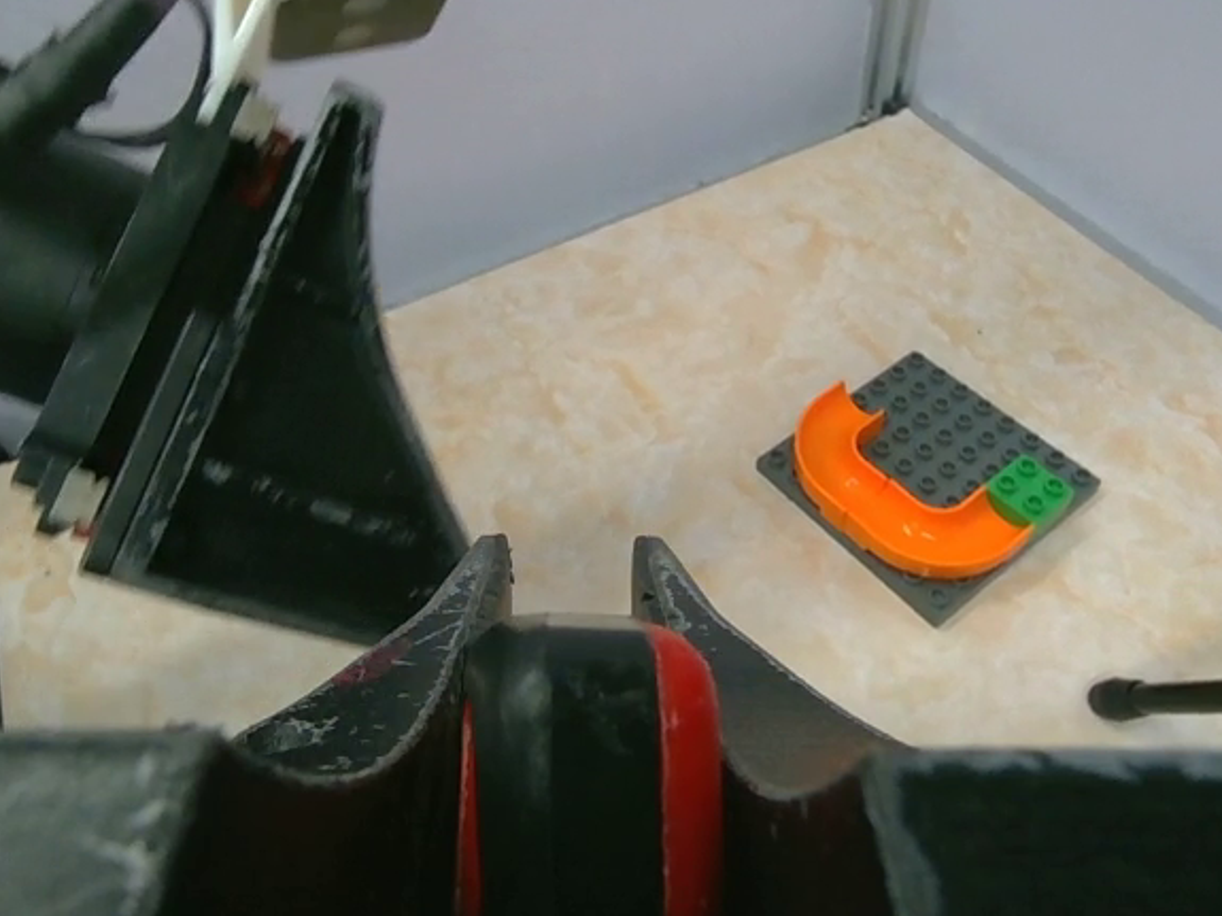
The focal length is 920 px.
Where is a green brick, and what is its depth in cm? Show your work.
Pixel: (1031, 496)
Edges: (1004, 469), (1055, 520)
Span in pixels = sqrt((1055 - 1004)^2 + (520 - 469)^2) = 72 px
True span: about 3.4 cm
Distance from the camera = focal length * true span / span in pixels = 920 * 3.4 / 72 = 43.4 cm
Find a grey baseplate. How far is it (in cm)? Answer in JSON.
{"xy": [951, 438], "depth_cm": 49.9}
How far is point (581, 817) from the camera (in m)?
0.063
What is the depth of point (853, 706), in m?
0.424
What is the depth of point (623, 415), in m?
0.547
